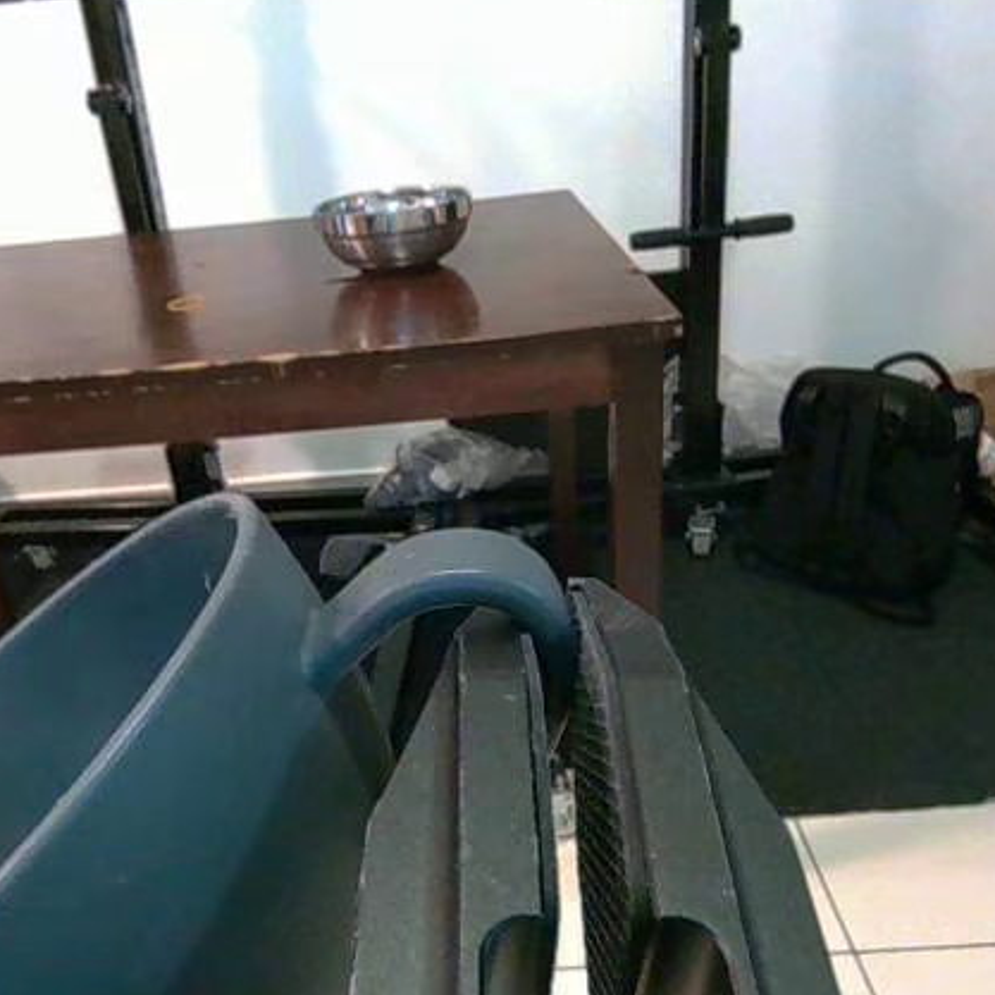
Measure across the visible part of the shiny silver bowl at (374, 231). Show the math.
True size ≈ 14.0 cm
Opposite edges: (322, 237), (467, 222)
Size in the image = √((467 − 322)² + (237 − 222)²) = 146 px
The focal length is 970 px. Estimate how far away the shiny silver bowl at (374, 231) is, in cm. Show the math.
Distance = focal length × true size / size in the image = 970 × 14.0 / 146 = 93.0 cm
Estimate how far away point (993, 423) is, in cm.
159.2
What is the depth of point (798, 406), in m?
1.498
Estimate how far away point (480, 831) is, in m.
0.070
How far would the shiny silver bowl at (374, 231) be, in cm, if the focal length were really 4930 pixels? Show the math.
Distance = focal length × true size / size in the image = 4930 × 14.0 / 146 = 472.7 cm
